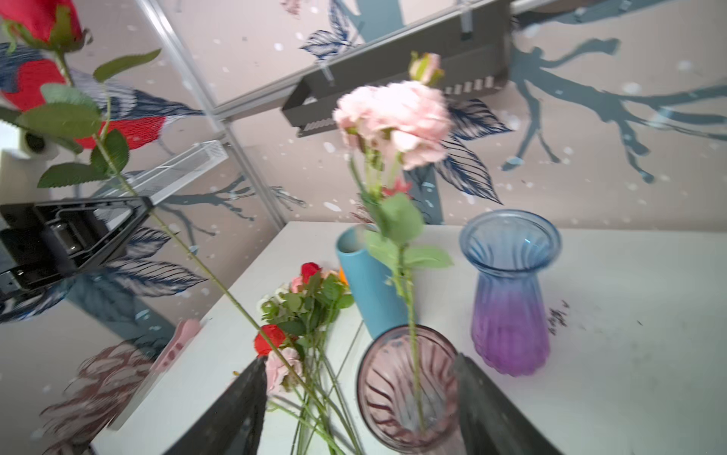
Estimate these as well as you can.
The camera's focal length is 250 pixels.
camera to point (x=491, y=155) distance pls
Measure in meters. Just the number. -> 0.548
Depth of point (x=563, y=304) from the viewer? Measure in meters. Just the number. -> 0.430
Distance between point (x=576, y=18) and point (x=348, y=309) please
Measure in meters. Just the number. -> 0.614
